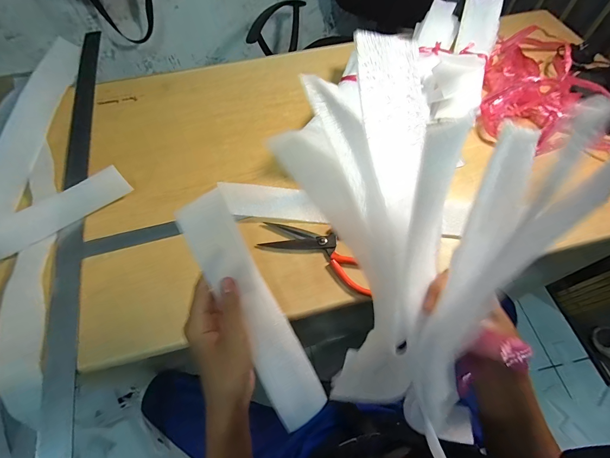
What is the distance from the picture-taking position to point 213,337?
29.0 cm

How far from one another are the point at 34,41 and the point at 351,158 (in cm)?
160.6

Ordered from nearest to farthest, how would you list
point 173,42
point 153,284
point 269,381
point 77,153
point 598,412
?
1. point 269,381
2. point 153,284
3. point 77,153
4. point 598,412
5. point 173,42

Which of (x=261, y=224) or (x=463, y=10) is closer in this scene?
(x=261, y=224)

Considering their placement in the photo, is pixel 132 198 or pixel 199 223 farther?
pixel 132 198

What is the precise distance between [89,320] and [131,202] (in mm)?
191

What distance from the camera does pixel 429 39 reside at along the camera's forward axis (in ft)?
2.079

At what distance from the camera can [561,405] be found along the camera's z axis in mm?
986

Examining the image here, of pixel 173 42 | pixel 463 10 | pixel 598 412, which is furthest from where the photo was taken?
pixel 173 42

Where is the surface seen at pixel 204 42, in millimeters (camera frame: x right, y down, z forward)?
(-440, -816, 1328)

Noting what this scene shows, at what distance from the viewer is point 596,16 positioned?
90.5 cm

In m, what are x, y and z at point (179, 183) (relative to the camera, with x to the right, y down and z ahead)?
(-0.217, -0.079, 0.526)

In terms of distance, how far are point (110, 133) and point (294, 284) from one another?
46.6 centimetres

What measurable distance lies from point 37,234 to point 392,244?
20.92 inches

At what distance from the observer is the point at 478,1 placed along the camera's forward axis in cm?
62.6

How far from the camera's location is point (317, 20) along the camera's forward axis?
4.519ft

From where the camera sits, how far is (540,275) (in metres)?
1.160

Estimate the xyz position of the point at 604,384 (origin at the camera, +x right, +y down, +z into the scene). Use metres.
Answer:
(1.009, 0.524, 1.025)

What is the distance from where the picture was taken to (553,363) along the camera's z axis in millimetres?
1054

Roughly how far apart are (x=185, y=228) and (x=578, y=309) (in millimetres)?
1409

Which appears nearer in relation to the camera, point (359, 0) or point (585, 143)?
point (585, 143)

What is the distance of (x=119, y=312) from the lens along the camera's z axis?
1.340 ft

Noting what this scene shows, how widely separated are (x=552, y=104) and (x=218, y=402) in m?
0.697
